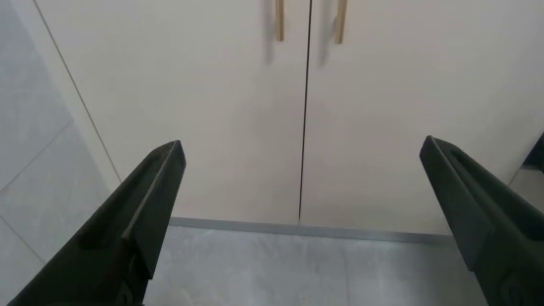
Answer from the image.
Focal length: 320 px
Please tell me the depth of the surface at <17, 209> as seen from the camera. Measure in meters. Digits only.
0.490
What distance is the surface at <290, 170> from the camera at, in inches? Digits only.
24.2
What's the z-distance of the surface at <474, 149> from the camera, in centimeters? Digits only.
53.1
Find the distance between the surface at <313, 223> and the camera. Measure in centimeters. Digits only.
71.4
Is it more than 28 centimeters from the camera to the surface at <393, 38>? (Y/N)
Y.
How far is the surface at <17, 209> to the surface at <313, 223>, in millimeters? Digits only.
543
